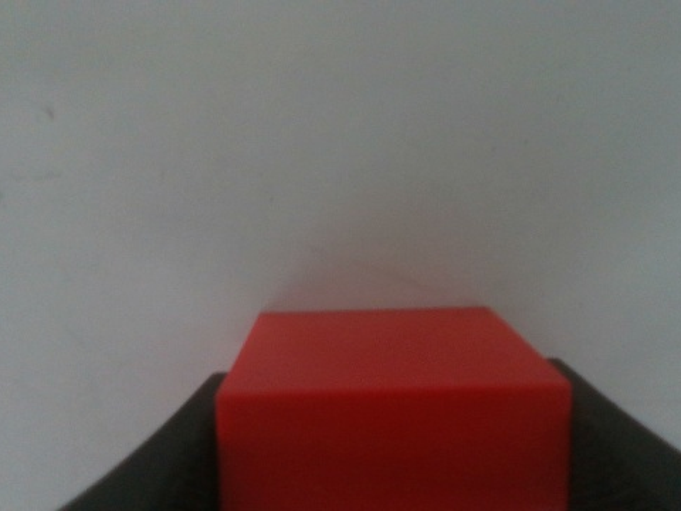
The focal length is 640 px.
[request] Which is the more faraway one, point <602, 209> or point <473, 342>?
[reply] Point <602, 209>.
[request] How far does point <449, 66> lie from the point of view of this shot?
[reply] 5.2 inches.
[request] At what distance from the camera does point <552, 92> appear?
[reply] 5.2 inches.
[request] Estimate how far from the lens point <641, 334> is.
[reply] 5.5 inches.
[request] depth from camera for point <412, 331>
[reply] 4.8 inches.
